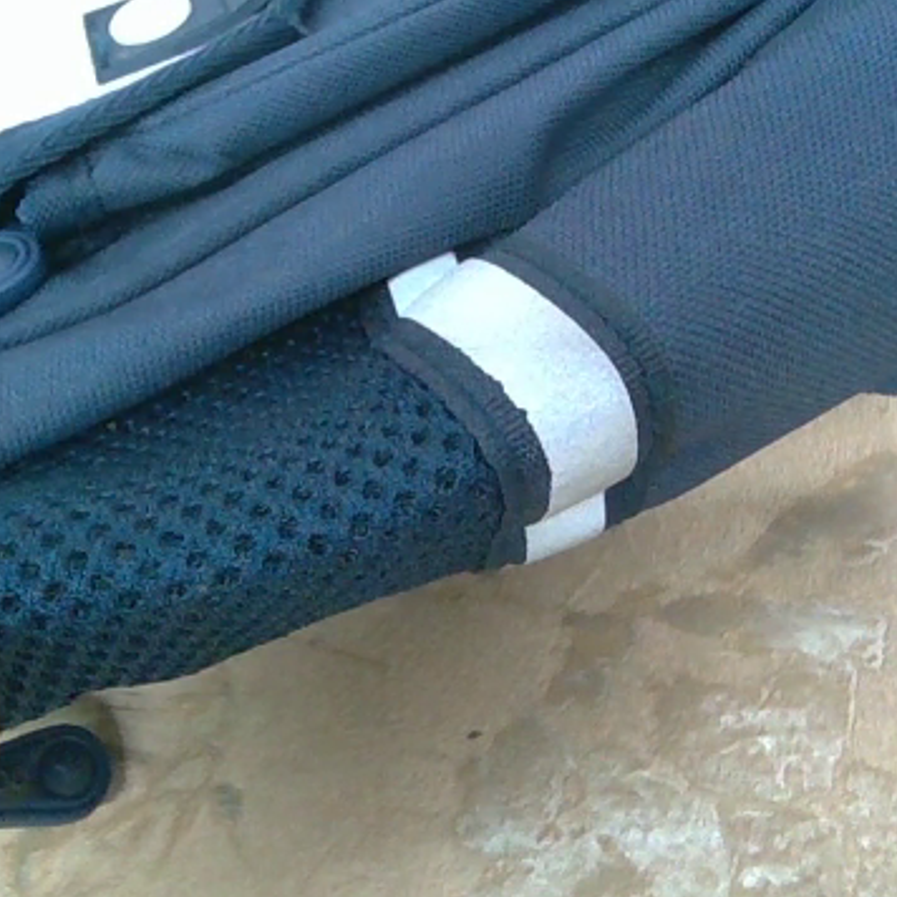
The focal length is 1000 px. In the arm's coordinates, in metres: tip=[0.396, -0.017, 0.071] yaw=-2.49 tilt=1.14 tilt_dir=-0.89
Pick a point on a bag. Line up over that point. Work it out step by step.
Bag: at (429, 112)
Going straight down, the gripper lands at: (510, 827)
Gap right in the picture: about -0.007 m
Gap up in the picture: about 0.082 m
Picture right, in the arm's axes = (cos(yaw), sin(yaw)) = (cos(-2.49), sin(-2.49)) = (-0.795, -0.606)
Picture up, in the arm's axes = (-sin(yaw), cos(yaw)) = (0.606, -0.795)
Move = gap right * picture right + gap up * picture up = -0.007 * (-0.795, -0.606) + 0.082 * (0.606, -0.795) = (0.055, -0.061) m
Goal = tip + move = (0.396, -0.017) + (0.055, -0.061) = (0.451, -0.078) m
Length of the move = sqrt(0.055^2 + (-0.061)^2) = 0.082 m
Lined up before moving (within 0.02 m)? 0.082 >= 0.02, so no
